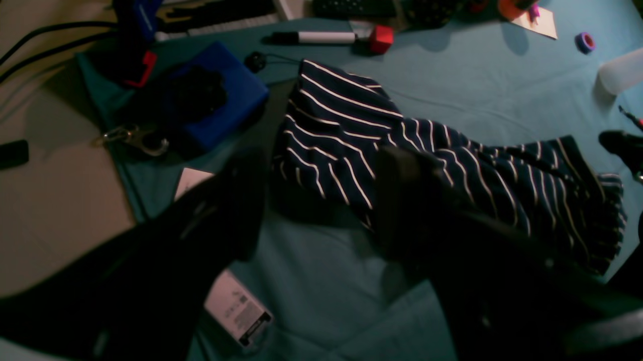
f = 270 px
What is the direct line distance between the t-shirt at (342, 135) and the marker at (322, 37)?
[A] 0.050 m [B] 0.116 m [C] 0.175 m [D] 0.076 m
C
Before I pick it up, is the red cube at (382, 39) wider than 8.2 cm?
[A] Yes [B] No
B
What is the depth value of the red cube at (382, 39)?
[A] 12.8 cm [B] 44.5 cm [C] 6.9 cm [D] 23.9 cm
B
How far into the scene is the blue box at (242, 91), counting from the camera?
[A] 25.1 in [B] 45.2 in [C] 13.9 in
C
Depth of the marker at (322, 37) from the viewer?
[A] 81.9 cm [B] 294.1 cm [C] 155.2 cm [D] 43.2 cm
D
